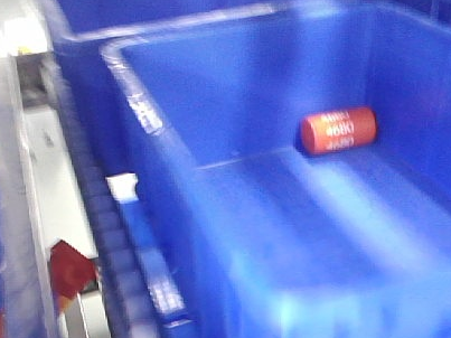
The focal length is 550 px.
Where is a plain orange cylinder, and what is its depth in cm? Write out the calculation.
Pixel: (347, 128)
Edges: (301, 137), (375, 122)
Span in the image = √((375 - 301)² + (137 - 122)²) = 76 px
True span ≈ 8.9 cm
Distance from the camera = focal length × true span / span in the image = 550 × 8.9 / 76 = 64.4 cm
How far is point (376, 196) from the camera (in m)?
0.58
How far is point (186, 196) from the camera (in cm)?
33.4
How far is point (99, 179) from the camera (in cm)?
59.6
